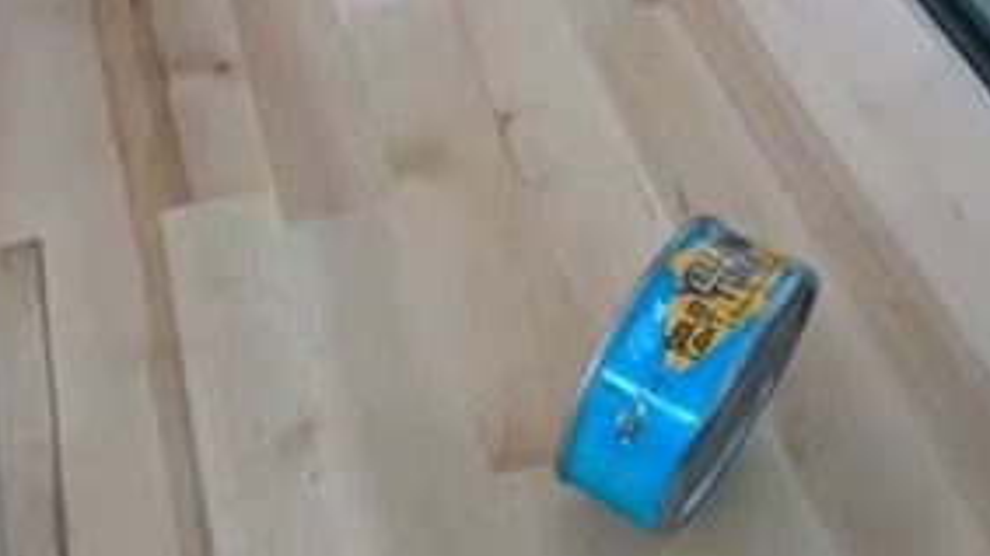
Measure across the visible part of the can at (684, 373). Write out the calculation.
Real size ~ 7.6 cm
Opposite edges: (609, 503), (759, 246)
Apparent size = sqrt((759 - 609)**2 + (503 - 246)**2) = 298 px
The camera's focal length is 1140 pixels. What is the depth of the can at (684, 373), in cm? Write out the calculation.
Distance from the camera = focal length * real size / apparent size = 1140 * 7.6 / 298 = 29.1 cm
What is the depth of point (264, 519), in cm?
34.8
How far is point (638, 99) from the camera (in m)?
0.44
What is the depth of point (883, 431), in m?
0.35
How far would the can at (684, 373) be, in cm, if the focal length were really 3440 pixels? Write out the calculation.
Distance from the camera = focal length * real size / apparent size = 3440 * 7.6 / 298 = 87.7 cm
